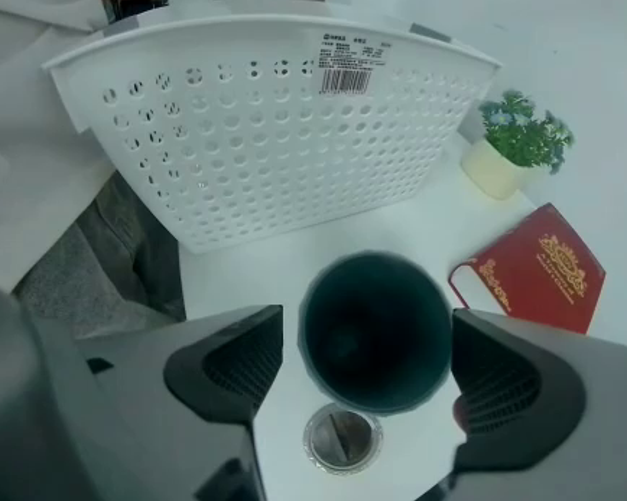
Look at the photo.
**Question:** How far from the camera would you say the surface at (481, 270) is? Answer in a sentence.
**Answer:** The scene depth at the surface at (481, 270) is 20.8 cm.

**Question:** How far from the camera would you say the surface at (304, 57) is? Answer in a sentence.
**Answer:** The scene depth at the surface at (304, 57) is 8.8 cm.

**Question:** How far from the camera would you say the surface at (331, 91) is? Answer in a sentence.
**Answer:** The scene depth at the surface at (331, 91) is 11.2 cm.

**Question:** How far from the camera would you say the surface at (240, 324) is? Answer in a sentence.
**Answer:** The scene depth at the surface at (240, 324) is 7.6 cm.

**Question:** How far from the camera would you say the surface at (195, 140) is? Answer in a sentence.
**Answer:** The scene depth at the surface at (195, 140) is 12.0 cm.

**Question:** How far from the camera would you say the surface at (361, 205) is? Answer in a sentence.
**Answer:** The scene depth at the surface at (361, 205) is 26.5 cm.

